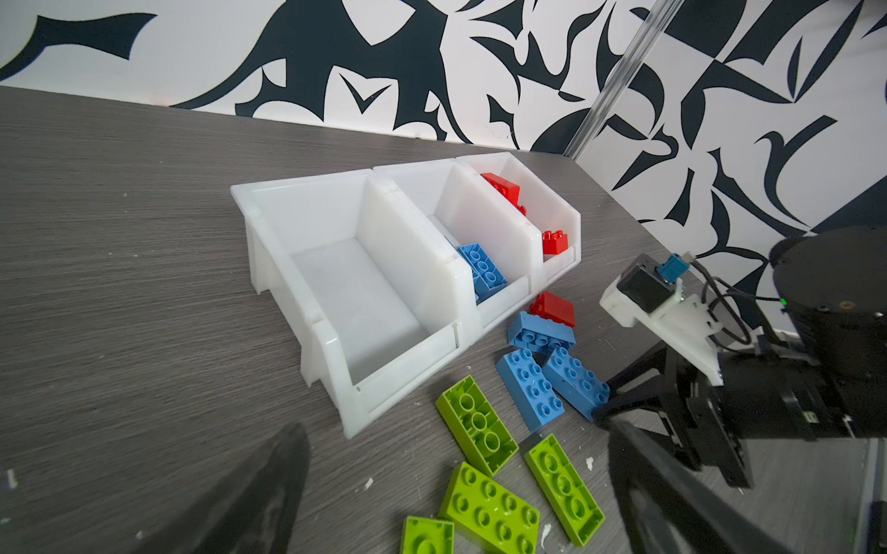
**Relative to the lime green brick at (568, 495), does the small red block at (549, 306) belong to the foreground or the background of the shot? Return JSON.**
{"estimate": "the background"}

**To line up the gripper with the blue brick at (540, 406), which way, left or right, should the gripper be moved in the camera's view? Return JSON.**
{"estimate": "right"}

